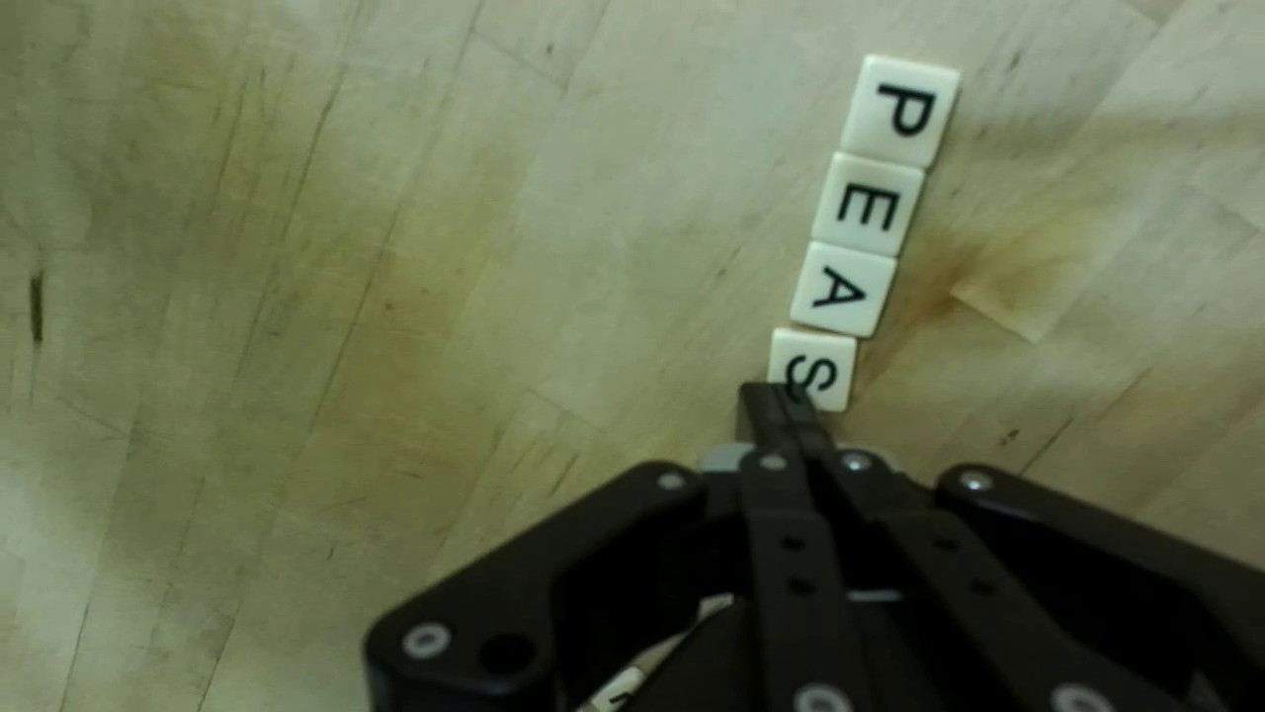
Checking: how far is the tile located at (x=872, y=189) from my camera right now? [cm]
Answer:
15.0 centimeters.
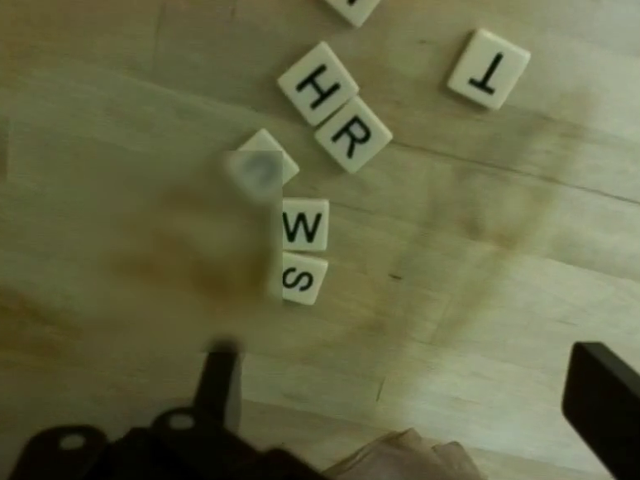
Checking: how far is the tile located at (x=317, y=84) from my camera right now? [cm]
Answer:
18.7 centimeters.
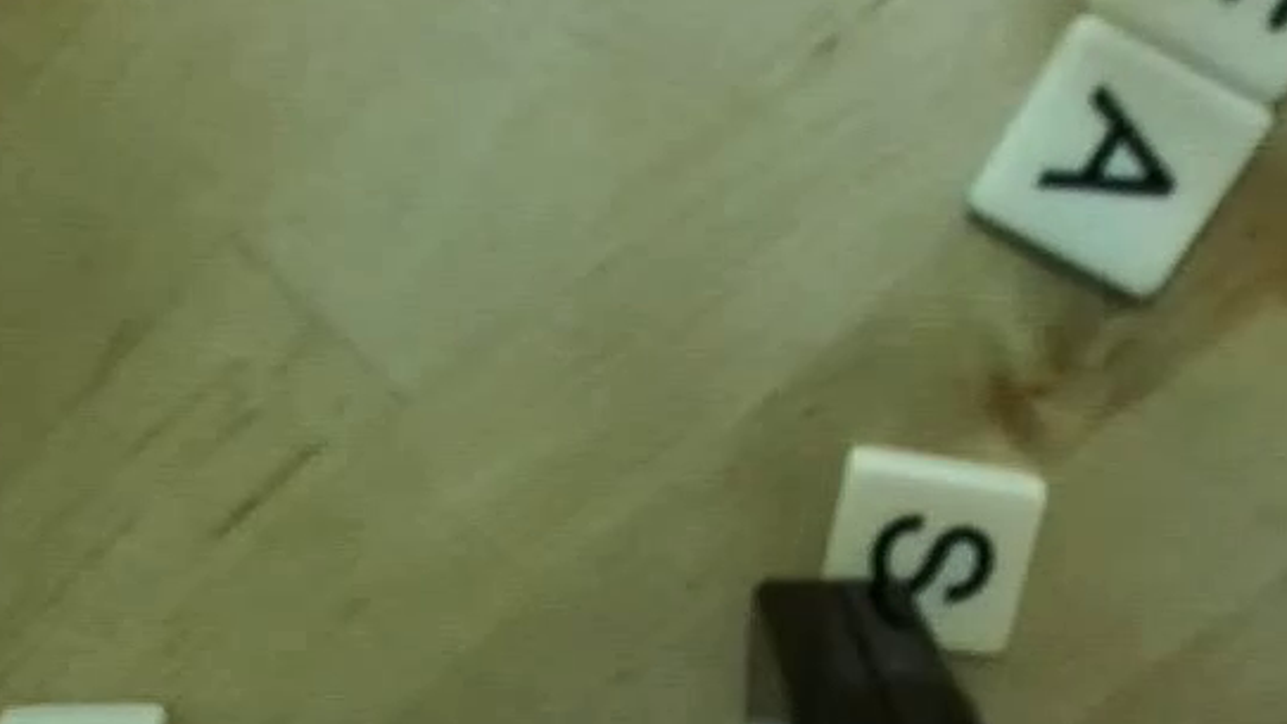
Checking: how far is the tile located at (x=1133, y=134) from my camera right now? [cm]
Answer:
15.0 centimeters.
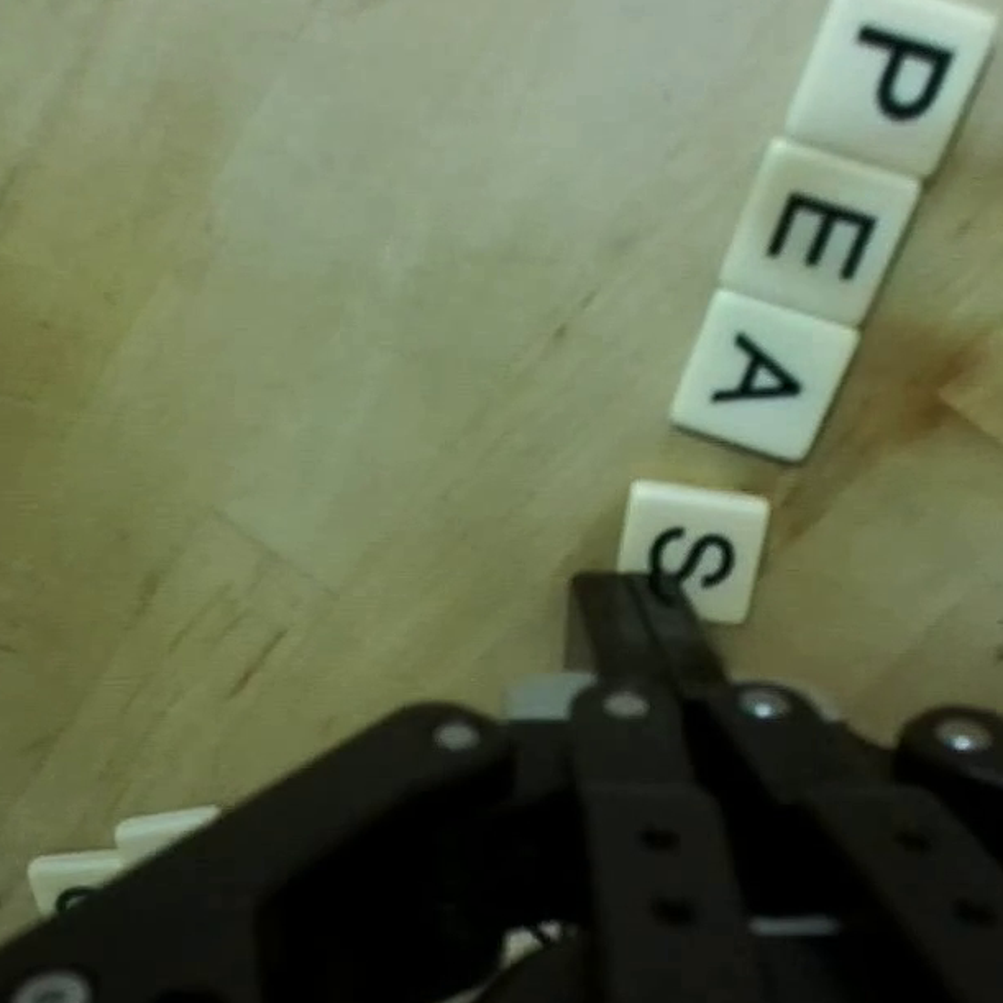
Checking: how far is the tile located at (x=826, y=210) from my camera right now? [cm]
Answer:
14.8 centimeters.
